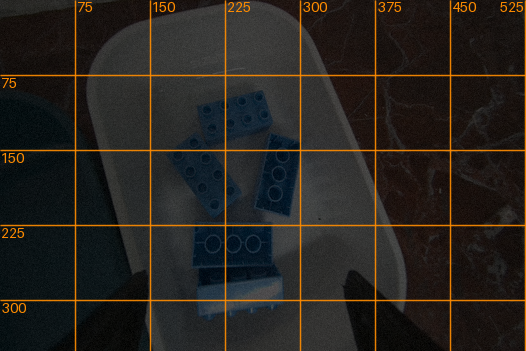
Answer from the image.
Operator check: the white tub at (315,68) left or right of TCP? Right
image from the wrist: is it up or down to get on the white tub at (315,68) Up
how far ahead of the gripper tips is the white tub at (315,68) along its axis 11.6 centimetres
